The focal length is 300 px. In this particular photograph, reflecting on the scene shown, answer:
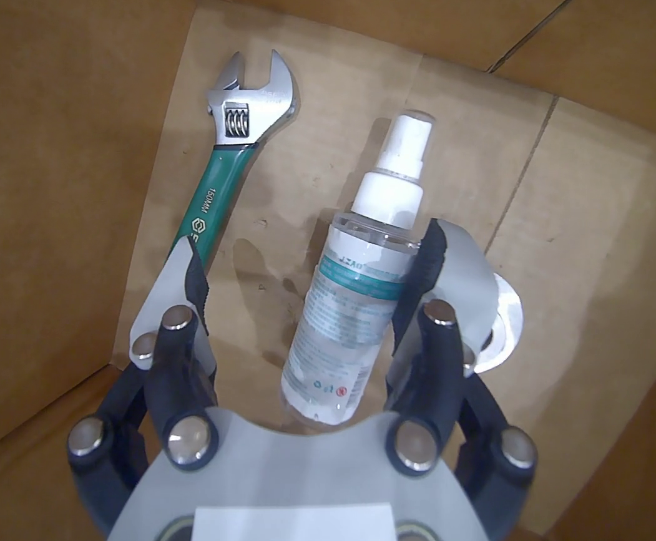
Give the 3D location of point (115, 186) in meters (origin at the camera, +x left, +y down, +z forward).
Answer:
(0.098, -0.038, 0.127)

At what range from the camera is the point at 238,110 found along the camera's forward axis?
12.8 cm

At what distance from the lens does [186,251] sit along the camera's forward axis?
0.108m

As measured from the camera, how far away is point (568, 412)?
0.524ft

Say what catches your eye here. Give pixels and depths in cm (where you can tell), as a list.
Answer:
- green-handled wrench (221, 170): 13.3 cm
- clear spray bottle (350, 294)

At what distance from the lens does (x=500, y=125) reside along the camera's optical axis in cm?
12.9

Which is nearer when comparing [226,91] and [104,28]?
[104,28]

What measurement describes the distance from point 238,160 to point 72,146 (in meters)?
0.063

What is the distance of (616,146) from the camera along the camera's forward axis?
12.6 cm

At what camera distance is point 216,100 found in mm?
128

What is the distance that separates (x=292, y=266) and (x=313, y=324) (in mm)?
40

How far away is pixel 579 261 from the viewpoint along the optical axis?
14.1 centimetres

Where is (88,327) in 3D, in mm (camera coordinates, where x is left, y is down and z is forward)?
(123, 30, 146)

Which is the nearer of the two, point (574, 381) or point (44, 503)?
point (44, 503)

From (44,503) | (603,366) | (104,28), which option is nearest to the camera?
(104,28)

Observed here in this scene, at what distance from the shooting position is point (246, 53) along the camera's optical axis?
13.0 centimetres

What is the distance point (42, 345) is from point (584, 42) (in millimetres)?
234

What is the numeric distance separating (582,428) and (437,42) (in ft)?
0.665
